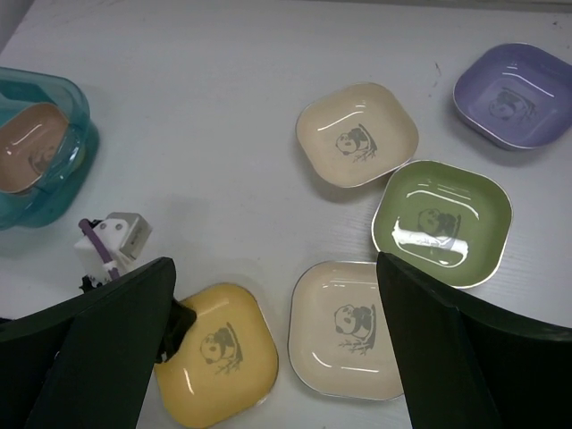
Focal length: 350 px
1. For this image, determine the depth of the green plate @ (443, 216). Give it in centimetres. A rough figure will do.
The depth is 44 centimetres.
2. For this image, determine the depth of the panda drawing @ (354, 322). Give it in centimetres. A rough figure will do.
It's 42 centimetres away.
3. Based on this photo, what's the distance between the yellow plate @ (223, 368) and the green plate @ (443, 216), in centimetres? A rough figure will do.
Straight line: 32 centimetres.
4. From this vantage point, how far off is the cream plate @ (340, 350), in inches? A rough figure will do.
I'd say 16 inches.
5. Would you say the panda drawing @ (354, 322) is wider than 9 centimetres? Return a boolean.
False
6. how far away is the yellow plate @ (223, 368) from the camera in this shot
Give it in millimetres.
Somewhere near 417 millimetres.
